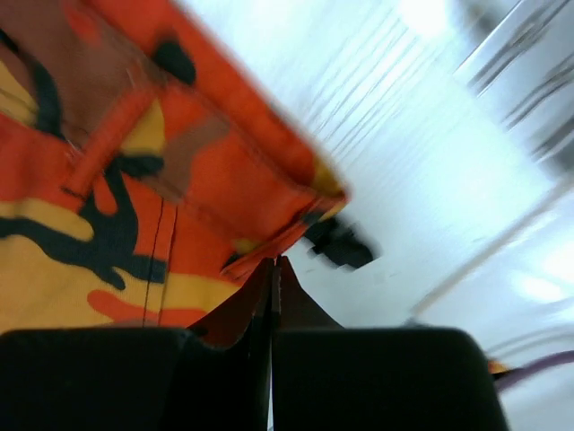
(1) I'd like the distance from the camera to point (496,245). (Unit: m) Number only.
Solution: 0.202
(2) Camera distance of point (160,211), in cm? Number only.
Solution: 16.5
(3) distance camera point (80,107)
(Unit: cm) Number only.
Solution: 13.8
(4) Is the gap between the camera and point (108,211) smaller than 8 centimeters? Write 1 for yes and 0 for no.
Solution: 0
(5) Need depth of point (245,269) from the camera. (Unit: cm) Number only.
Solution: 18.1
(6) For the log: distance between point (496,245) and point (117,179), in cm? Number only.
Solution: 20.3
